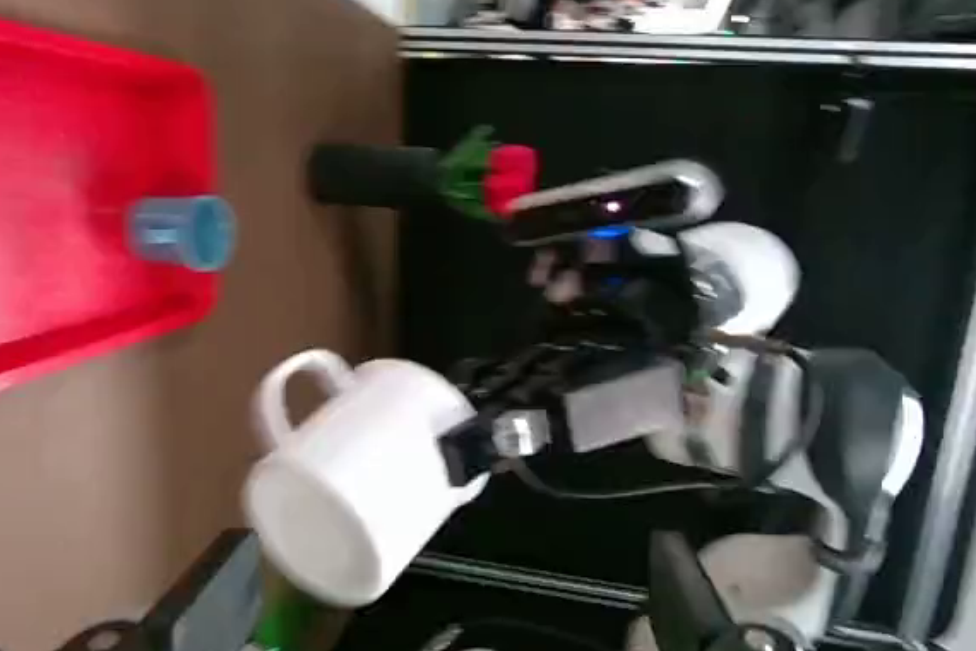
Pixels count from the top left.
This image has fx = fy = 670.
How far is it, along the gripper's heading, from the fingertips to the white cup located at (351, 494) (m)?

0.160

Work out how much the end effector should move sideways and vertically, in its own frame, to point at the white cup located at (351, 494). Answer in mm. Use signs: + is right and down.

-64, 52

